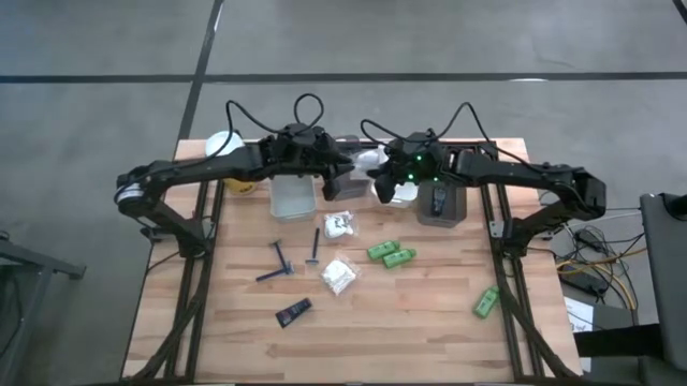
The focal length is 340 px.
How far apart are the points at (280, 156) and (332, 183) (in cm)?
13.2
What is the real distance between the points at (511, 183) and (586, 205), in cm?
13.8
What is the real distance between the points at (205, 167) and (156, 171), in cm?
8.9
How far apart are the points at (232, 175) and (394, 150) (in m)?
0.361
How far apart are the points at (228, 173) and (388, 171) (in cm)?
37.1
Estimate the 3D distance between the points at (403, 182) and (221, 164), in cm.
42.0
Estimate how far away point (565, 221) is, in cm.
76.2
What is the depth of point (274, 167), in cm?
71.9
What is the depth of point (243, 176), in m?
0.718
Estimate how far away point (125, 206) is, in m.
0.674
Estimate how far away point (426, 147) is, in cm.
70.8
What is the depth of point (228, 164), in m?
0.707
